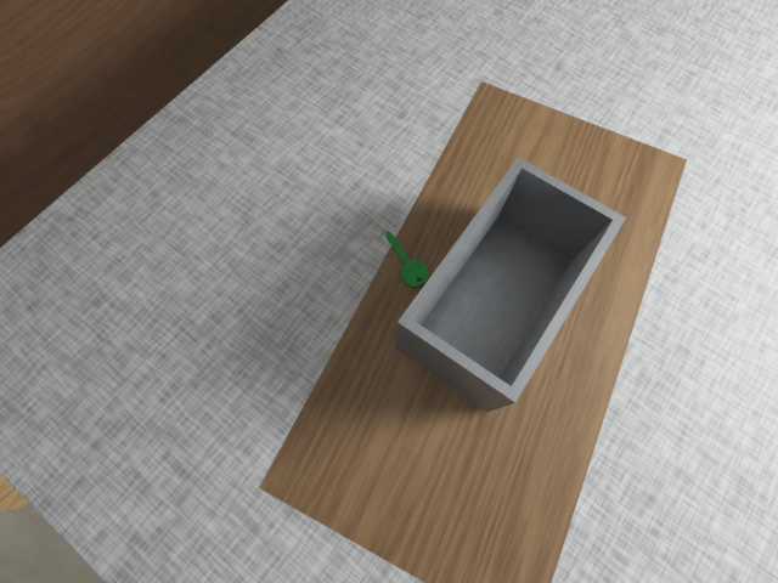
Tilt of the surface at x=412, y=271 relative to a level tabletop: 1 degree
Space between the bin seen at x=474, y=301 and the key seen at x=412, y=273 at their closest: 0.4 inches
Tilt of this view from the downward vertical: 19 degrees
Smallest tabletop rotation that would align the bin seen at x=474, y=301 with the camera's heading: 34 degrees
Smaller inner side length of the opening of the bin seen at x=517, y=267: 2.8 inches
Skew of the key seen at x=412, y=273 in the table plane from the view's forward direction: 31 degrees
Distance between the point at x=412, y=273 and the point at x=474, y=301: 2.2 inches
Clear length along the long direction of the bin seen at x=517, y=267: 5.4 inches
